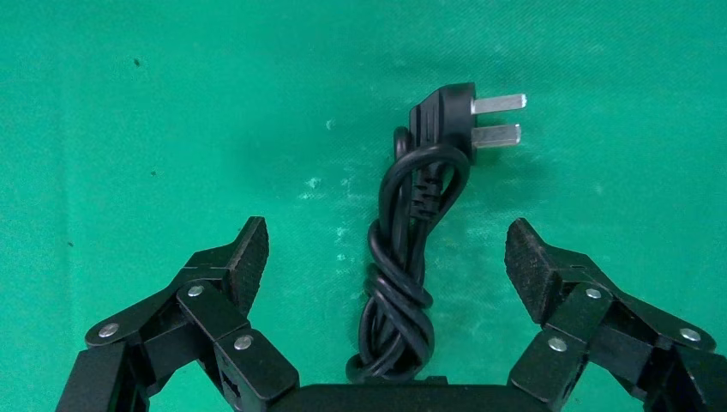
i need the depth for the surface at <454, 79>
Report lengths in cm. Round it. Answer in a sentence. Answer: From where the picture was taken, the surface at <454, 79> is about 20 cm away.
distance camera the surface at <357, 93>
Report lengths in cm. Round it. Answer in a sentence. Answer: From the lens, the surface at <357, 93> is about 21 cm away.
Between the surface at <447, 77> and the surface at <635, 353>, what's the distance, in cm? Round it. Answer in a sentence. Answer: A straight line from the surface at <447, 77> to the surface at <635, 353> would be 16 cm long.
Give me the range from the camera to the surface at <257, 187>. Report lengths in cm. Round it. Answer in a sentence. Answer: The surface at <257, 187> has a depth from the camera of 22 cm.
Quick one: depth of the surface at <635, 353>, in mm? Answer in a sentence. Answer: In camera coordinates, the surface at <635, 353> has a depth of 98 mm.
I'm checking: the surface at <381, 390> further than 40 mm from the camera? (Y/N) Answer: Y
